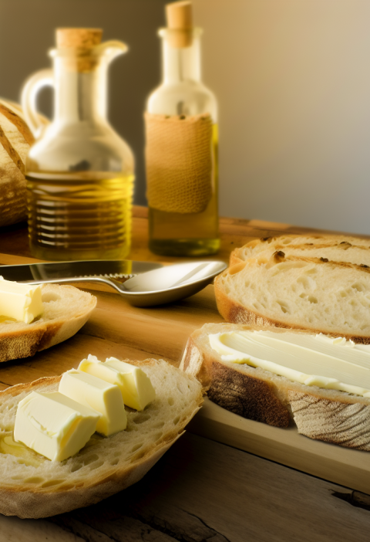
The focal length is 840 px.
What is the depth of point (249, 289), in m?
0.611
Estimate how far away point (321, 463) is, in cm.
44.7
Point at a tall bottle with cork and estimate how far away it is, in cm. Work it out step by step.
Pixel: (77, 156)
Endpoints: (75, 28), (79, 258)
Apparent size = sqrt((79 - 75)^2 + (258 - 28)^2) = 230 px
Real size ≈ 18.5 cm
Distance = focal length * real size / apparent size = 840 * 18.5 / 230 = 67.6 cm
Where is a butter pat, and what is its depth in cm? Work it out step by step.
Pixel: (54, 425)
Endpoints: (15, 418), (94, 431)
Apparent size = sqrt((94 - 15)^2 + (431 - 418)^2) = 80 px
Real size ≈ 4.0 cm
Distance = focal length * real size / apparent size = 840 * 4.0 / 80 = 42.0 cm
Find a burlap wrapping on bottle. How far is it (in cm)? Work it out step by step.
Pixel: (179, 162)
Endpoints: (177, 116), (179, 212)
Apparent size = sqrt((179 - 177)^2 + (212 - 116)^2) = 96 px
Real size ≈ 8.1 cm
Distance = focal length * real size / apparent size = 840 * 8.1 / 96 = 70.9 cm
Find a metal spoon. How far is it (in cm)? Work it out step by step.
Pixel: (158, 282)
Endpoints: (27, 281), (226, 267)
Apparent size = sqrt((226 - 27)^2 + (281 - 267)^2) = 199 px
Real size ≈ 14.6 cm
Distance = focal length * real size / apparent size = 840 * 14.6 / 199 = 61.6 cm
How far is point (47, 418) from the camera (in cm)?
42.4
